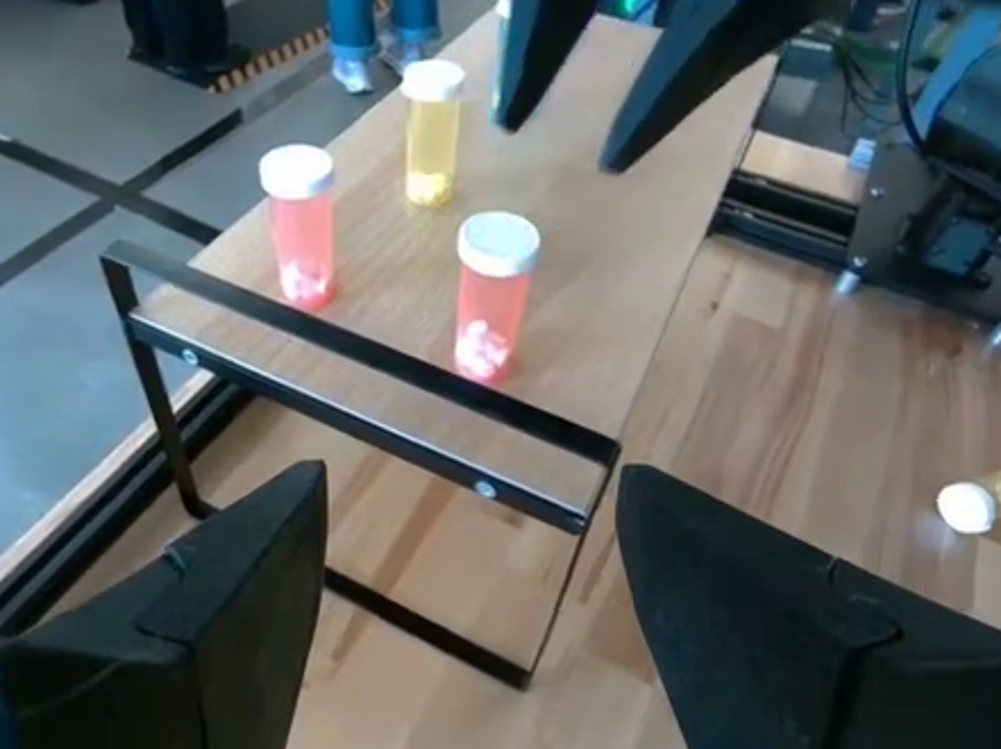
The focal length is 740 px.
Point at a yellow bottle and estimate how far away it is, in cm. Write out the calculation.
Location: (430, 132)
Edge pixels: (432, 60), (432, 205)
Apparent size = 205 - 60 = 145 px
Real size ≈ 6.5 cm
Distance from the camera = focal length × real size / apparent size = 740 × 6.5 / 145 = 33.2 cm
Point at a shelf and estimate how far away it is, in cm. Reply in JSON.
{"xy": [643, 334], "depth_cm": 29.8}
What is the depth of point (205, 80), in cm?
247.9
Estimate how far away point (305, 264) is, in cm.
29.2
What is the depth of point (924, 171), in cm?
60.8
